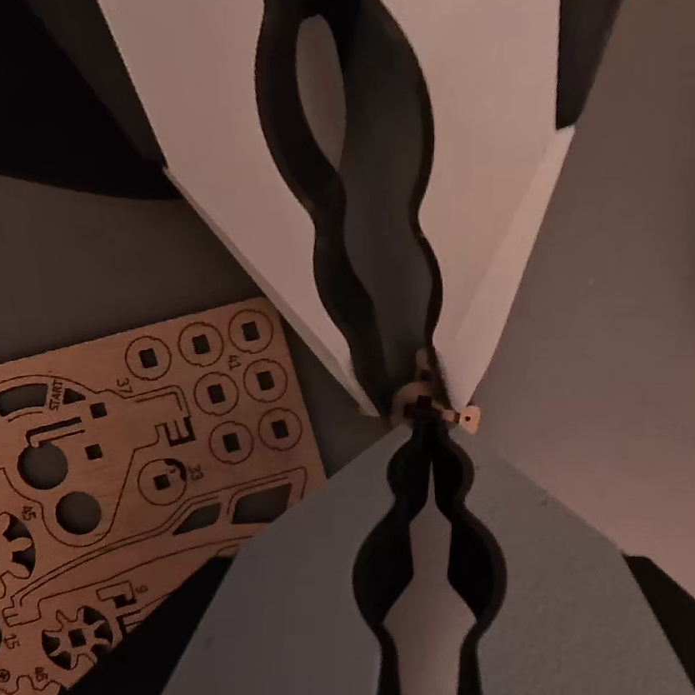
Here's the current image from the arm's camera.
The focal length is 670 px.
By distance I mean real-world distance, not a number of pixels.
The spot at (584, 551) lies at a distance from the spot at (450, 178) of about 6.2 centimetres.
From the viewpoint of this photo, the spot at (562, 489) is 16.5 centimetres away.
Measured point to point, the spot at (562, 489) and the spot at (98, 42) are 13.0 centimetres apart.
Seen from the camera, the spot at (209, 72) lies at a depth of 11.4 centimetres.
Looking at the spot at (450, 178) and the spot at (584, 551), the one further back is the spot at (450, 178).
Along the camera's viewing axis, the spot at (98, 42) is 11.6 centimetres out.
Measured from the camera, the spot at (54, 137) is 16.7 centimetres away.
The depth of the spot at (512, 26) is 10.0 centimetres.
